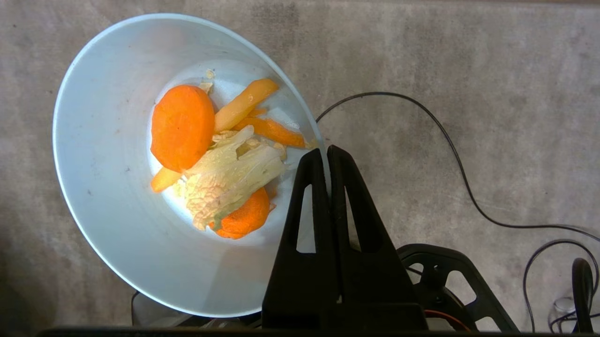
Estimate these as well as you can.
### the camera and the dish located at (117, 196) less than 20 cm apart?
yes

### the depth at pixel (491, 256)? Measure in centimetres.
81.3 cm, roughly.

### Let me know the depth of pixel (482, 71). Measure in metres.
Its depth is about 0.692 m.

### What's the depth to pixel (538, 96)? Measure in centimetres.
Close to 70.4 cm.

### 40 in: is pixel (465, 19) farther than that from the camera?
no

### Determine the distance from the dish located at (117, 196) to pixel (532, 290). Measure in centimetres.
106.4 cm

